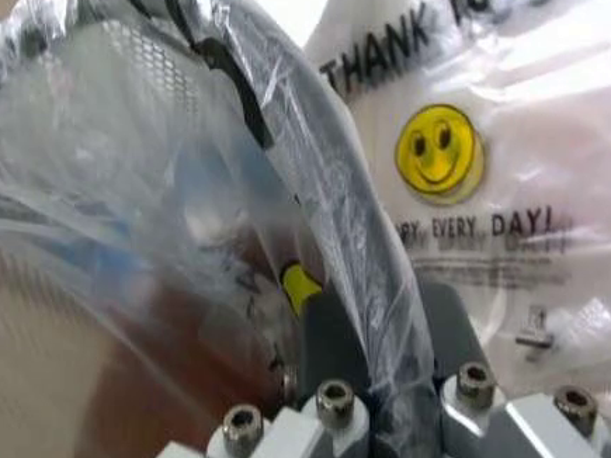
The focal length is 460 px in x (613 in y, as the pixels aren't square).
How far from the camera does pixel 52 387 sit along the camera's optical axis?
19.4cm

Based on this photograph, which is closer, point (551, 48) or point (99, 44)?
point (99, 44)

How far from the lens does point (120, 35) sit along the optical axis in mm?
144

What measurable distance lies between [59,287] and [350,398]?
5.74 inches

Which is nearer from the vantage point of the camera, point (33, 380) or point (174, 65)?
point (174, 65)

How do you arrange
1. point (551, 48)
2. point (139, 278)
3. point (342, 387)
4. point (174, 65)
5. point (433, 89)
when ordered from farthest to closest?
point (433, 89) > point (551, 48) > point (139, 278) > point (174, 65) > point (342, 387)

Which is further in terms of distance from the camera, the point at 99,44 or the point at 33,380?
the point at 33,380

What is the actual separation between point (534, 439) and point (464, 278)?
1.178 feet

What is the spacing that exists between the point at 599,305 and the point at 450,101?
0.168 m

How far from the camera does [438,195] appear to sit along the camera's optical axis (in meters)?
0.425

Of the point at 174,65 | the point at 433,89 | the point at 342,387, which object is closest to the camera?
the point at 342,387

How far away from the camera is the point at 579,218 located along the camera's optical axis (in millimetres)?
313

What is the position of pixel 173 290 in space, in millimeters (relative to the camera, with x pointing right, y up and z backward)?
(-55, -19, -189)

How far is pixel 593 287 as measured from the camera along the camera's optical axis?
31.1cm

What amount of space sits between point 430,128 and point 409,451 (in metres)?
0.358

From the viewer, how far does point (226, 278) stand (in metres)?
0.183

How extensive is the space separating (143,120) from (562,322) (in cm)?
31.4

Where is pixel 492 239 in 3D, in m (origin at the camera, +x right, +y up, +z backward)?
(0.155, -0.007, -0.374)

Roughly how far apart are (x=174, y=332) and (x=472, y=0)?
0.963ft

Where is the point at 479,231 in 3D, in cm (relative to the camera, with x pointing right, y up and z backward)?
(14.8, -0.2, -38.4)

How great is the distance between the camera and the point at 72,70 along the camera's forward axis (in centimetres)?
15.3

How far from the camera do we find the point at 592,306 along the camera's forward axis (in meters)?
0.313

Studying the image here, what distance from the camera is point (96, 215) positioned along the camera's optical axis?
0.583 ft
